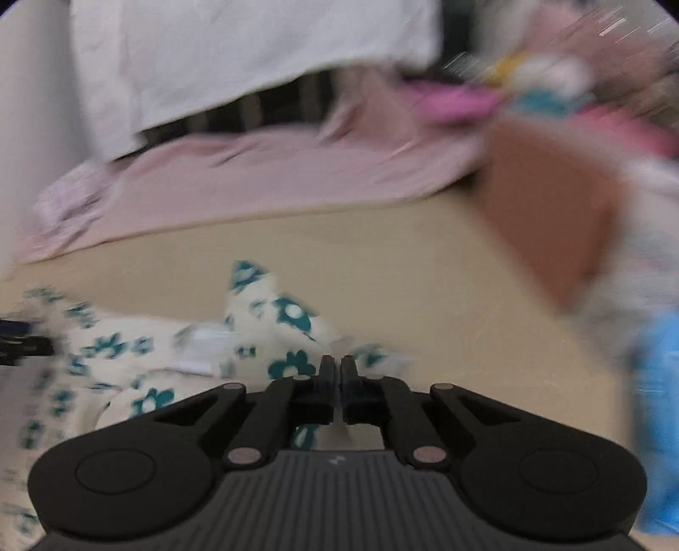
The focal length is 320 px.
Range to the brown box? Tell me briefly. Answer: 22.8 cm.
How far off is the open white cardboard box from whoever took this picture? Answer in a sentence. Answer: The camera can't see the open white cardboard box from here.
